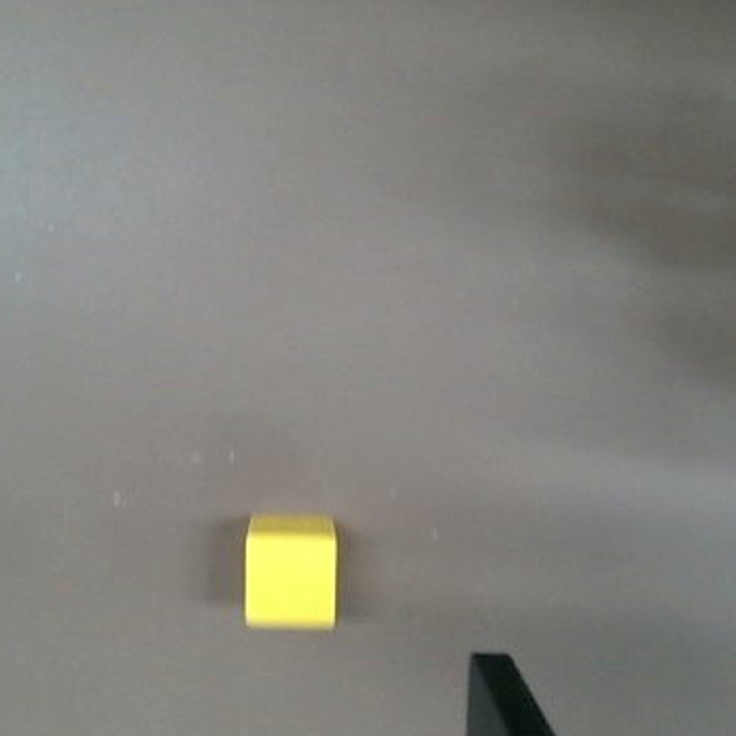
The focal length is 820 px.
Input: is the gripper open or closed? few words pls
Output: can't tell, only one dark tip visible
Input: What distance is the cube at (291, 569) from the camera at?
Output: 0.451m
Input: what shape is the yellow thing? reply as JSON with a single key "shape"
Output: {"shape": "cube"}
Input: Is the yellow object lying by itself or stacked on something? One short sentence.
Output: It's sitting by itself directly on the grey surface.
